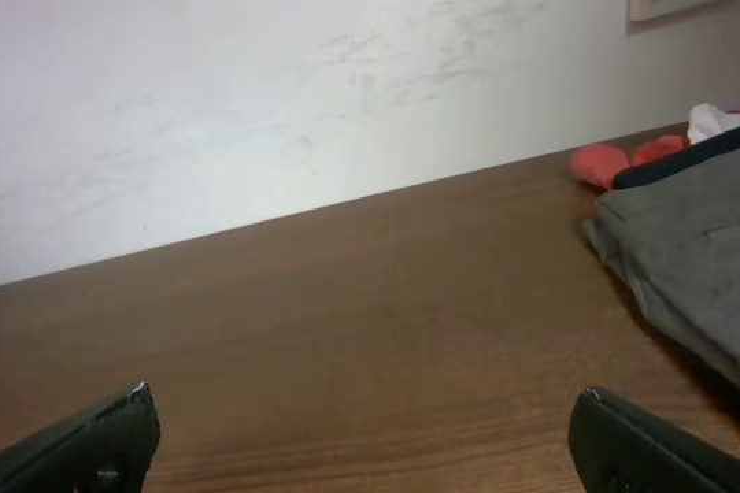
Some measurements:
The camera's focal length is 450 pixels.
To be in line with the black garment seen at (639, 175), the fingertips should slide 26 centimetres to the right.
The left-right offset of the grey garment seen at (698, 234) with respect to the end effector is 25 centimetres to the right.
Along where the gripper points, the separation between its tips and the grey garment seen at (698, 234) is 23 centimetres.
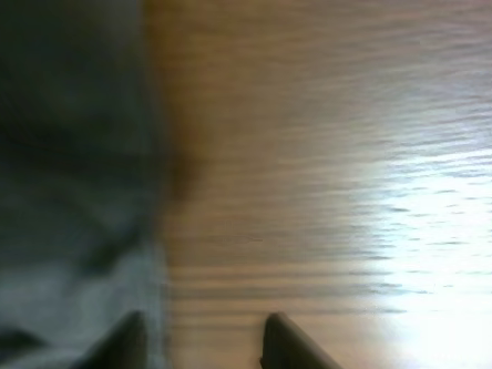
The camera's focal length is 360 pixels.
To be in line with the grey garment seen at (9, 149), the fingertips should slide 6 centimetres to the left.
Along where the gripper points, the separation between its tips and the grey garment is 4 centimetres.
